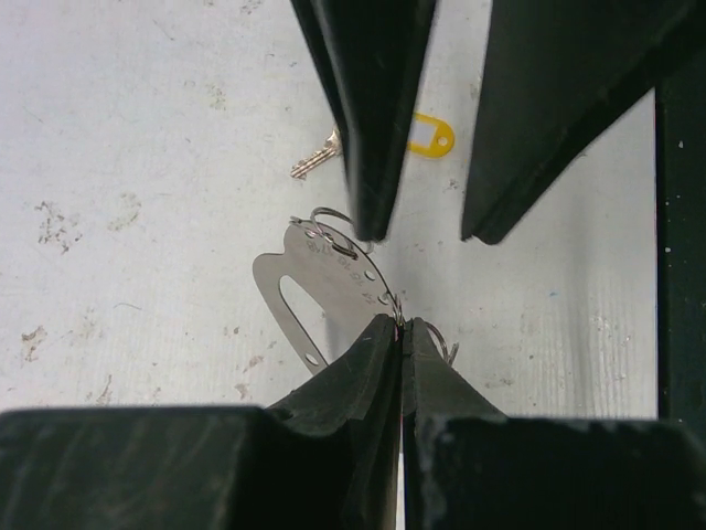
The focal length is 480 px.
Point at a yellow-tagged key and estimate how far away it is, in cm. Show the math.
Position in the image: (431, 140)
Endpoints: (426, 156), (436, 118)
Apparent span = √((436 − 426)² + (156 − 118)²) = 39 px
Actual span ≈ 2.3 cm
Distance from the camera = focal length × actual span / apparent span = 480 × 2.3 / 39 = 28.3 cm
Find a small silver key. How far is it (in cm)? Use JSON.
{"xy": [328, 151], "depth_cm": 27.4}
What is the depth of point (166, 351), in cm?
26.7
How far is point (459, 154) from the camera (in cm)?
26.5
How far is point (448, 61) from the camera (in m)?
0.274
